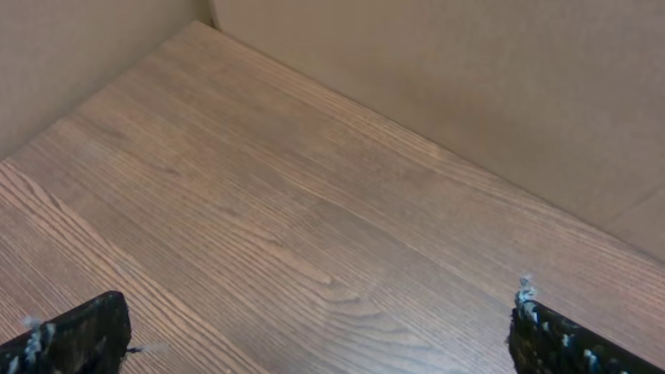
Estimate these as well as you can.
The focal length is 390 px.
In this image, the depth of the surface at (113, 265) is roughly 47 cm.
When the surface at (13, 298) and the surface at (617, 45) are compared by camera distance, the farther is the surface at (13, 298).
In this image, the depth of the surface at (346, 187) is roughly 54 cm.
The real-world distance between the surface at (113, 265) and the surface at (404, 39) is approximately 45 cm.
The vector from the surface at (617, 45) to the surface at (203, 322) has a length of 50 cm.
